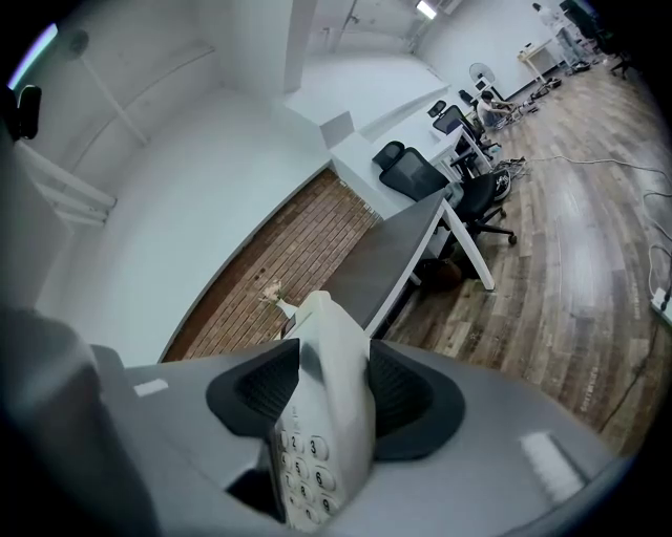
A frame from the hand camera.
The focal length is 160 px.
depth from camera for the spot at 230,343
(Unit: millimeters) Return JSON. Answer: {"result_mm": 1101}
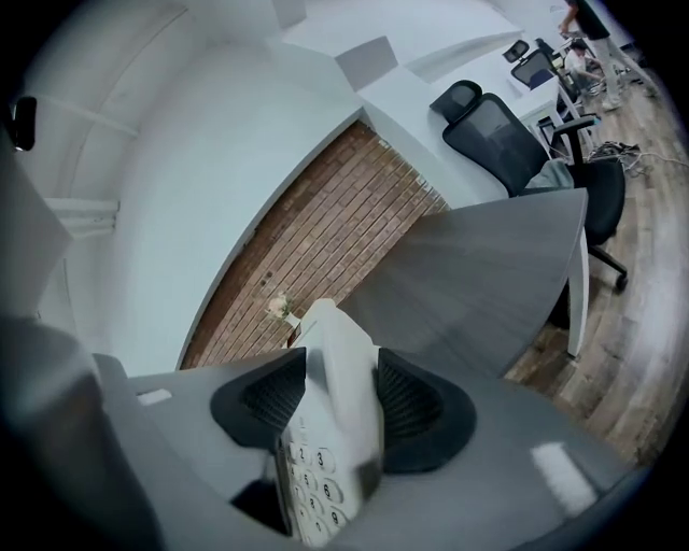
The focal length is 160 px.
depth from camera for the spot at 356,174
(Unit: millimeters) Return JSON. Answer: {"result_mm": 887}
